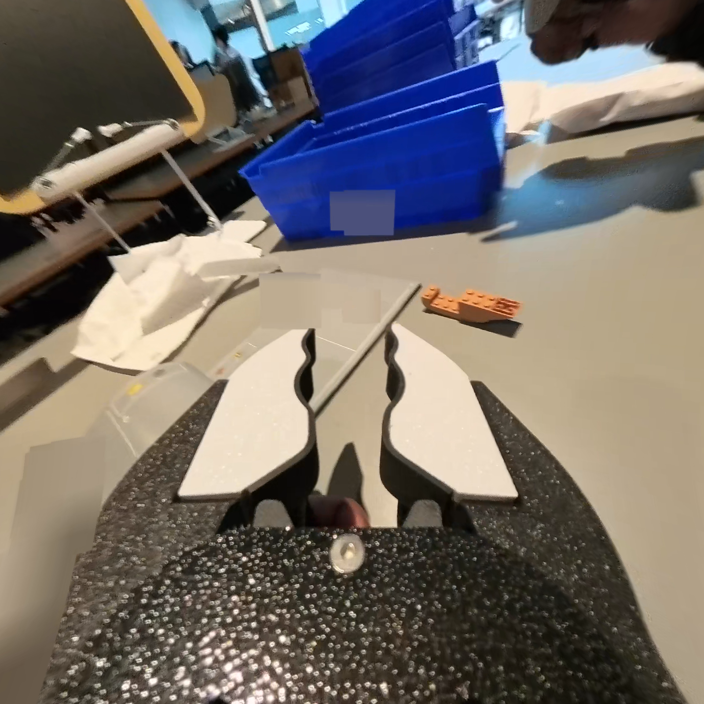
* **nearest to cam (the grey table located at column 571, row 381|the orange-brown brick assembly located at column 472, row 304):** The grey table.
* **distance from camera to the point at column 473, row 92:** 0.387 m.
* **the point at column 459, row 89 z distance from camera:** 0.394 m.
* **closer one (the point at column 664, row 452, the point at column 222, row 457):** The point at column 222, row 457.
* **distance from the orange-brown brick assembly located at column 472, row 304 to the grey table located at column 571, row 381:** 0.078 m.
